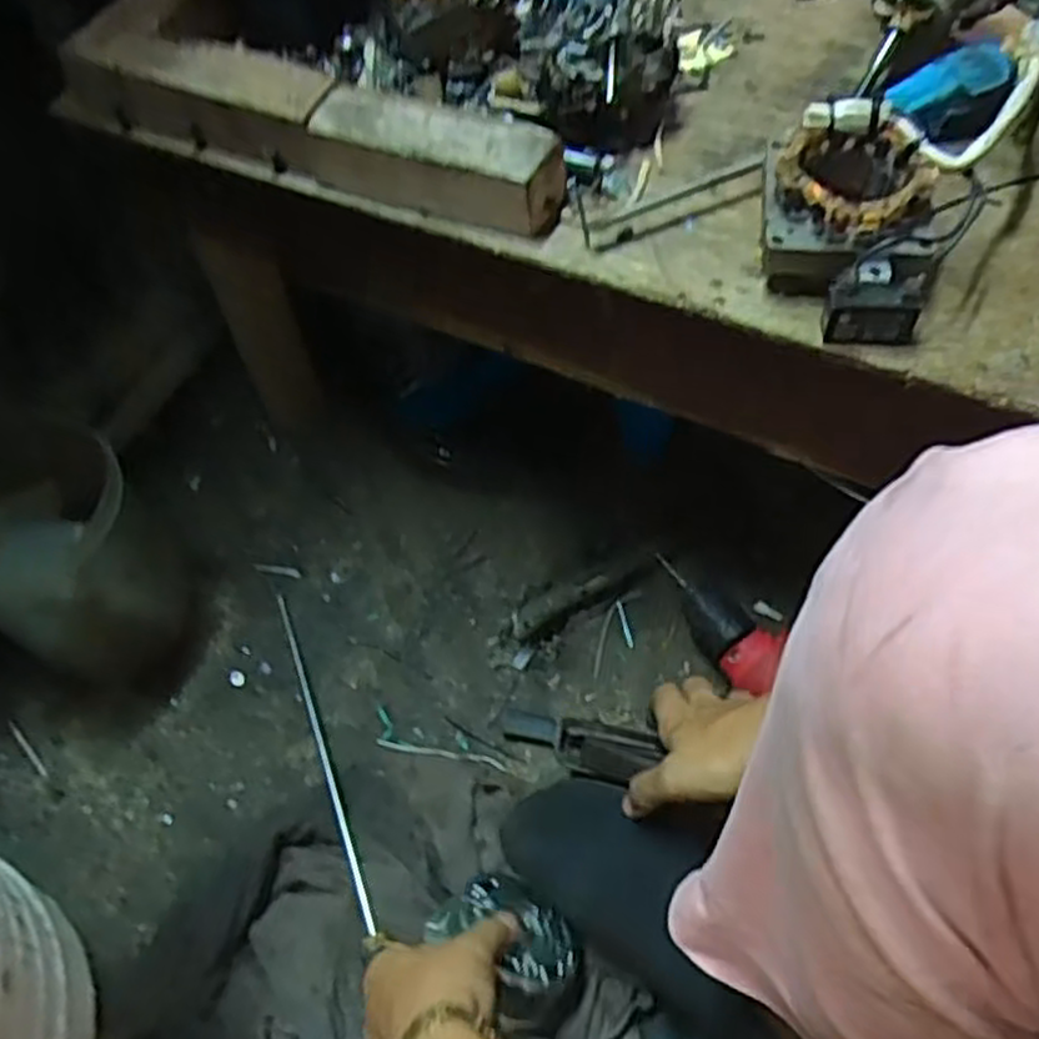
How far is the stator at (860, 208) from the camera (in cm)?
40.5
